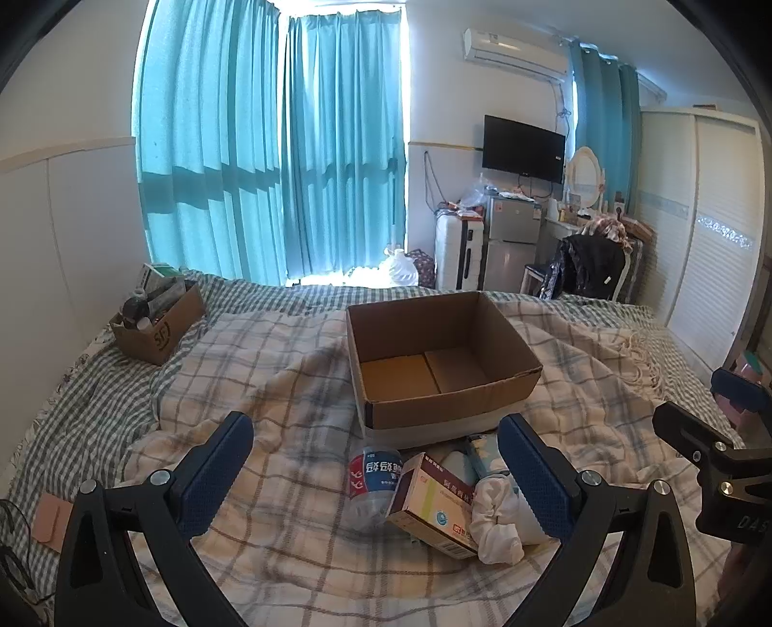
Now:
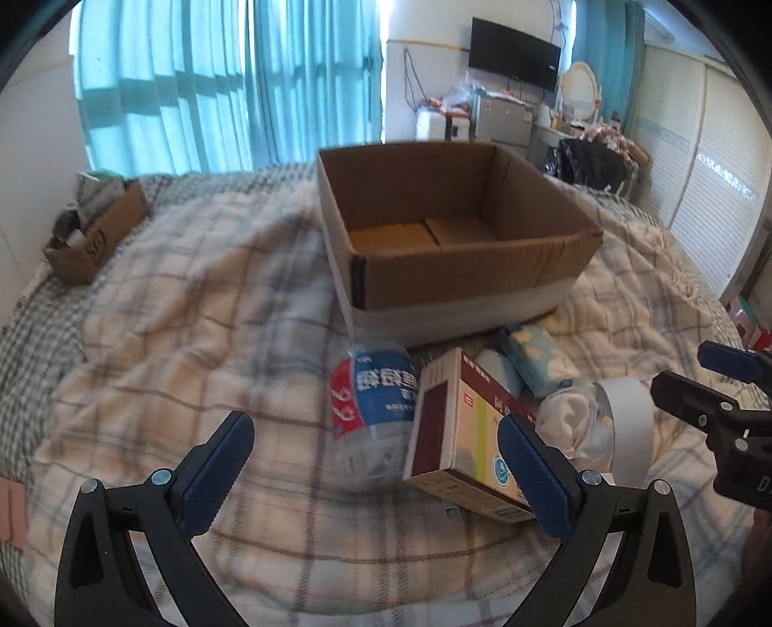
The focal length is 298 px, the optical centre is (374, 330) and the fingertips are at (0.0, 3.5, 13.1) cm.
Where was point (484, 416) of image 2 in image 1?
[433, 489]
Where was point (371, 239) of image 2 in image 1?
[383, 368]
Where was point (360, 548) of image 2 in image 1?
[359, 565]
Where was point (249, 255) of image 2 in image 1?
[296, 377]
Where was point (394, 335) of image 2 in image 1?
[391, 442]
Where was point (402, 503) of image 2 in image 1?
[388, 541]
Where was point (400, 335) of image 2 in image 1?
[395, 442]
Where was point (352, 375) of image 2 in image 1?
[364, 464]
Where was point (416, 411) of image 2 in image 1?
[397, 484]
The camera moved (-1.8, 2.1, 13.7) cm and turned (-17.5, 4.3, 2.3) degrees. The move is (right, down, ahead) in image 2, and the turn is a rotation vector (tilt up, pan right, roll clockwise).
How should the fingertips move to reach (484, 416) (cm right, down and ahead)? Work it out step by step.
Same point in image 1: (433, 489)
Lens distortion: large, but it has little effect on this depth
Without the rotation = (433, 489) rotated by (17.5, -4.3, -2.3) degrees = (409, 383)
Shift in x = 409 − 484 = -75 px
Pixels from centre = 409 − 374 = 35 px
Depth = (focal length × move right − pixels from centre × move ahead) / shift = (298 × (-1.8) − 35 × 13.7) / (-75) = (-536.4 − 479.5) / (-75) = -1015.9 / (-75) = 13.5 cm
Right of the camera ≈ 5.4 cm
Down from the camera ≈ 4.2 cm
Offset = (right, down, depth) − fingertips = (5.4, 4.2, 13.5) − (0.0, 3.5, 13.1) = (5.4, 0.7, 0.4) cm
Between the fingers? no
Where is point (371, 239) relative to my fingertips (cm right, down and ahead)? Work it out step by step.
Same point in image 1: (383, 368)
Lens distortion: too large to triangulate
Estimated depth ≈ 32.3 cm
Right of the camera ≈ -0.4 cm
Down from the camera ≈ -10.2 cm
Offset = (right, down, depth) − fingertips = (-0.4, -10.2, 32.3) − (0.0, 3.5, 13.1) = (-0.4, -13.7, 19.2) cm
Between the fingers? no
